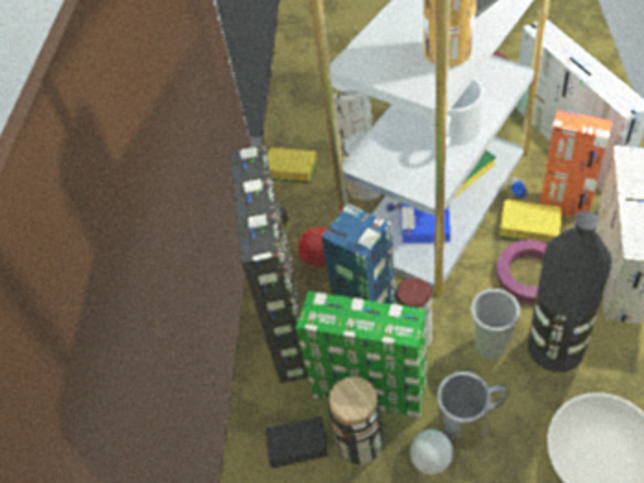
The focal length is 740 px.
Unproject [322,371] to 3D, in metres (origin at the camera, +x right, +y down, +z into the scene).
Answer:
(0.002, 0.178, 1.048)

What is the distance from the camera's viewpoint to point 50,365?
3.098 ft

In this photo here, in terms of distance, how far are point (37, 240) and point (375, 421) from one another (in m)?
0.469

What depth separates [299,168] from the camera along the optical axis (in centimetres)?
137.6

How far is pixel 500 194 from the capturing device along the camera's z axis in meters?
1.321

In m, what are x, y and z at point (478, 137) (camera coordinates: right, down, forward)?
(0.244, -0.162, 1.125)

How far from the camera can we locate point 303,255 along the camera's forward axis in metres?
1.236

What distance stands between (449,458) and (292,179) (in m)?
0.602

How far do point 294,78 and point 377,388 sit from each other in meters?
0.781

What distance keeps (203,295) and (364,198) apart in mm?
479

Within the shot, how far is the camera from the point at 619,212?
1.071 metres

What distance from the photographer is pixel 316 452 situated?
3.459 ft

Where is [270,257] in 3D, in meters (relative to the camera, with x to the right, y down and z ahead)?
(-0.060, 0.018, 0.903)

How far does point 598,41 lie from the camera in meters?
1.555

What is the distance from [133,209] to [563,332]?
69.5 centimetres

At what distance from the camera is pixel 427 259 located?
48.55 inches

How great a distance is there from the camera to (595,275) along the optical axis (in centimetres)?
91.2

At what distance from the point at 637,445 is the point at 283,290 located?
0.535 meters
